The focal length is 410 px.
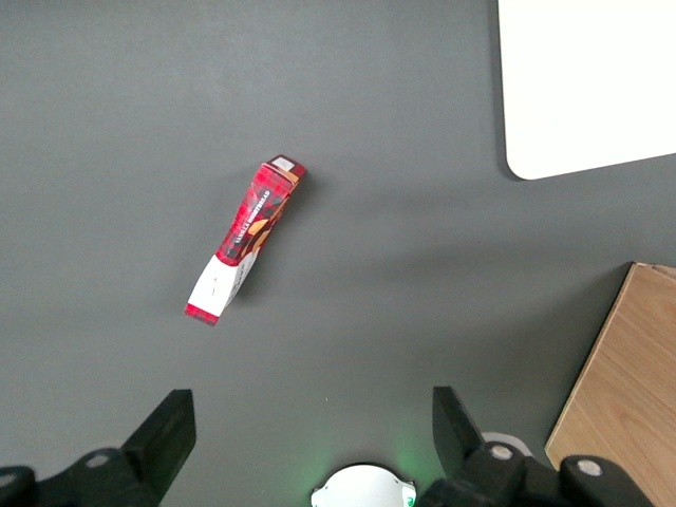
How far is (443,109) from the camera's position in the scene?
19.64 inches

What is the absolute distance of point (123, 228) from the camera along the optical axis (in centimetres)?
55.1

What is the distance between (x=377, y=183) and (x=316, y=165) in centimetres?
8.2

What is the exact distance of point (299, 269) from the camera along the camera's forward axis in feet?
1.883

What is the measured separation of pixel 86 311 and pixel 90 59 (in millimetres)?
340

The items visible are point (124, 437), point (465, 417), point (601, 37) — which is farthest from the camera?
point (124, 437)

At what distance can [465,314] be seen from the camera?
1.951ft

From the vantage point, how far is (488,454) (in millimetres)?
102

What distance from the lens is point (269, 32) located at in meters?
0.469

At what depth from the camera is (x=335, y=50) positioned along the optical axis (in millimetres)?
476

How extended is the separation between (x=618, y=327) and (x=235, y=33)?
62.4cm

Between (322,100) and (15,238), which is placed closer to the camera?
(322,100)

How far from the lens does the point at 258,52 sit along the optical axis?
0.476 metres

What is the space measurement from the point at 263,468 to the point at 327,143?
55.2 centimetres

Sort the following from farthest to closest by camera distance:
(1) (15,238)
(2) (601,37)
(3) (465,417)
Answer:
(1) (15,238) → (2) (601,37) → (3) (465,417)

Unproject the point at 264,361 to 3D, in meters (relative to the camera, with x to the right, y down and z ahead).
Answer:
(-0.117, 0.157, 0.627)

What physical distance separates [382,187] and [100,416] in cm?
58.1

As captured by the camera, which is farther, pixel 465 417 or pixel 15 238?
pixel 15 238

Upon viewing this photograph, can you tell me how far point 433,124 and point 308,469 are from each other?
0.588 metres

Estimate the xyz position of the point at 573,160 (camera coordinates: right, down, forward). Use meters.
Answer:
(0.295, -0.126, 0.517)

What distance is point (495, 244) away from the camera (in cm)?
55.8

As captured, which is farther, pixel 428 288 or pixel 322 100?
pixel 428 288

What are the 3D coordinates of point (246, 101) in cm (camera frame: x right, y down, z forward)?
(-11.4, -19.1, 49.6)
